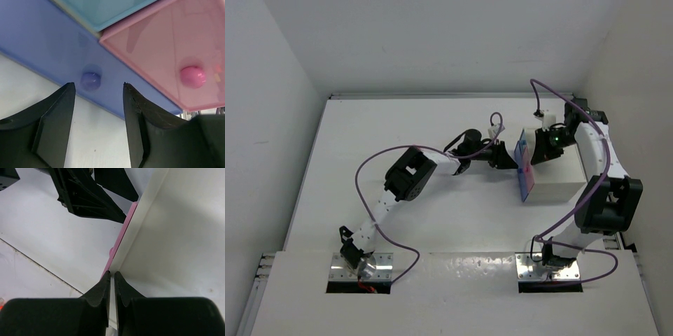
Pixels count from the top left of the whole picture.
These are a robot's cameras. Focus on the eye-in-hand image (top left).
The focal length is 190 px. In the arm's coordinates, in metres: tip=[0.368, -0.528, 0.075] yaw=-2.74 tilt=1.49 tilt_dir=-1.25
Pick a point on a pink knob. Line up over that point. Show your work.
Pink knob: at (192, 75)
Spot straight below the gripper: (57, 106)
Gap right in the picture ≈ 0.045 m
Gap up in the picture ≈ 0.005 m
Picture right, in the arm's axes = (cos(yaw), sin(yaw)) = (cos(-2.74), sin(-2.74)) = (-0.920, -0.391)
Picture up, in the arm's axes = (-sin(yaw), cos(yaw)) = (0.391, -0.920)
Move = gap right · picture right + gap up · picture up = 0.045 · (-0.920, -0.391) + 0.005 · (0.391, -0.920) = (-0.039, -0.022) m
Target = tip + move = (0.368, -0.528) + (-0.039, -0.022) = (0.329, -0.550) m
Length of the move = √((-0.039)² + (-0.022)²) = 0.045 m
Lined up before the move (within 0.02 m)? 0.045 ≥ 0.02, so no
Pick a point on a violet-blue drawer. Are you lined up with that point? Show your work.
Violet-blue drawer: at (22, 30)
Spot straight below the gripper: (57, 106)
Gap right in the picture ≈ -0.064 m
Gap up in the picture ≈ 0.027 m
Picture right, in the arm's axes = (cos(yaw), sin(yaw)) = (cos(-2.74), sin(-2.74)) = (-0.920, -0.391)
Picture up, in the arm's axes = (-sin(yaw), cos(yaw)) = (0.391, -0.920)
Move = gap right · picture right + gap up · picture up = -0.064 · (-0.920, -0.391) + 0.027 · (0.391, -0.920) = (0.069, 0.000) m
Target = tip + move = (0.368, -0.528) + (0.069, 0.000) = (0.437, -0.528) m
Length of the move = √(0.069² + 0.000²) = 0.069 m
Lined up (within 0.02 m)? 0.069 ≥ 0.02, so no
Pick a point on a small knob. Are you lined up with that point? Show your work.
Small knob: at (91, 80)
Spot straight below the gripper: (57, 106)
Gap right in the picture ≈ 0.008 m
Gap up in the picture ≈ 0.016 m
Picture right, in the arm's axes = (cos(yaw), sin(yaw)) = (cos(-2.74), sin(-2.74)) = (-0.920, -0.391)
Picture up, in the arm's axes = (-sin(yaw), cos(yaw)) = (0.391, -0.920)
Move = gap right · picture right + gap up · picture up = 0.008 · (-0.920, -0.391) + 0.016 · (0.391, -0.920) = (-0.001, -0.018) m
Target = tip + move = (0.368, -0.528) + (-0.001, -0.018) = (0.367, -0.546) m
Length of the move = √((-0.001)² + (-0.018)²) = 0.018 m
Lined up (within 0.02 m)? 0.018 < 0.02, so yes
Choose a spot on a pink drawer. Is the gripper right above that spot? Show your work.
Pink drawer: at (175, 49)
Spot straight below the gripper: (57, 106)
Gap right in the picture ≈ 0.019 m
Gap up in the picture ≈ 0.015 m
Picture right, in the arm's axes = (cos(yaw), sin(yaw)) = (cos(-2.74), sin(-2.74)) = (-0.920, -0.391)
Picture up, in the arm's axes = (-sin(yaw), cos(yaw)) = (0.391, -0.920)
Move = gap right · picture right + gap up · picture up = 0.019 · (-0.920, -0.391) + 0.015 · (0.391, -0.920) = (-0.012, -0.021) m
Target = tip + move = (0.368, -0.528) + (-0.012, -0.021) = (0.356, -0.549) m
Length of the move = √((-0.012)² + (-0.021)²) = 0.024 m
Lined up (within 0.02 m)? 0.024 ≥ 0.02, so no
